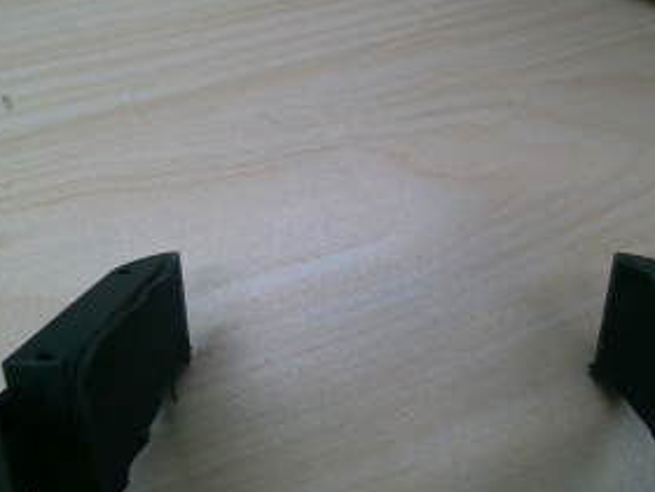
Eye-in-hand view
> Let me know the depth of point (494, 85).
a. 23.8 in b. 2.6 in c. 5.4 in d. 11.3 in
c.
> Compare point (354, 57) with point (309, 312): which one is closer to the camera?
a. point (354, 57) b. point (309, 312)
b.
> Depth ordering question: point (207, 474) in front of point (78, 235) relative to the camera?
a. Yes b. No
a.
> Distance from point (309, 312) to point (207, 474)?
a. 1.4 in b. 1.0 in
a.
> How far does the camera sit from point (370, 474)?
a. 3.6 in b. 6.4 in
a.
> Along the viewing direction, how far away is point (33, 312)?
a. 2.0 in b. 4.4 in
b.
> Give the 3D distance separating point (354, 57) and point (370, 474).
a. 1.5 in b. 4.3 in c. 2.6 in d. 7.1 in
b.
